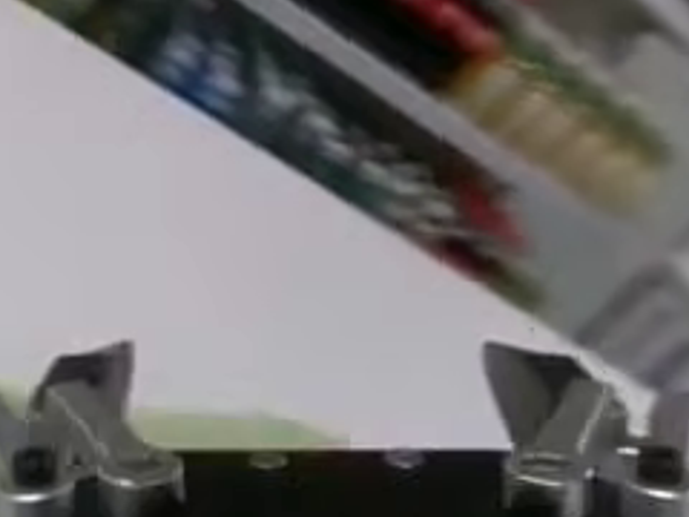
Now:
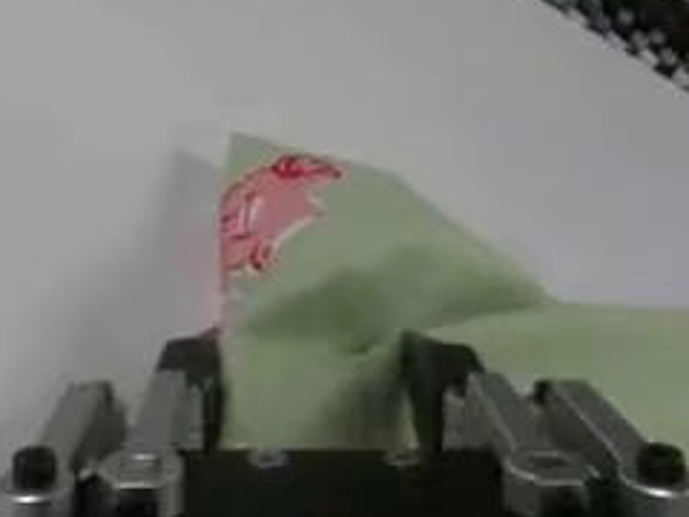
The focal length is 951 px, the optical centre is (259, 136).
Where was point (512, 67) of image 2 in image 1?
[179, 190]
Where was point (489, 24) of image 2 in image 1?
[163, 148]
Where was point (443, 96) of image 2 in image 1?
[86, 216]
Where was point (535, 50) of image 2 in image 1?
[211, 174]
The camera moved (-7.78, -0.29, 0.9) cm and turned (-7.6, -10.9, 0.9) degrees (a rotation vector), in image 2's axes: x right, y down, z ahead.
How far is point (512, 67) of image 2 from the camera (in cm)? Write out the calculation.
Match in image 1: (179, 190)
Lens distortion: small
With the camera's turn undone = (179, 190) rotated by (7.6, 10.9, -0.9) degrees = (361, 63)
Disparity in x = 361 - 512 = -151 px
Pixels from centre = 361 - 259 = 102 px
Depth = (focal length * move right - pixels from centre * move ahead) / disparity = (951 * (-7.78) - 102 * 0.9) / (-151) = (-7398.78 - 91.8) / (-151) = -7490.58 / (-151) = 49.6 cm
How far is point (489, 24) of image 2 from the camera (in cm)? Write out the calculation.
Match in image 1: (163, 148)
Lens distortion: small
With the camera's turn undone = (163, 148) rotated by (7.6, 10.9, -0.9) degrees = (344, 21)
Disparity in x = 344 - 489 = -145 px
Pixels from centre = 344 - 259 = 85 px
Depth = (focal length * move right - pixels from centre * move ahead) / disparity = (951 * (-7.78) - 85 * 0.9) / (-145) = (-7398.78 - 76.5) / (-145) = -7475.28 / (-145) = 51.6 cm
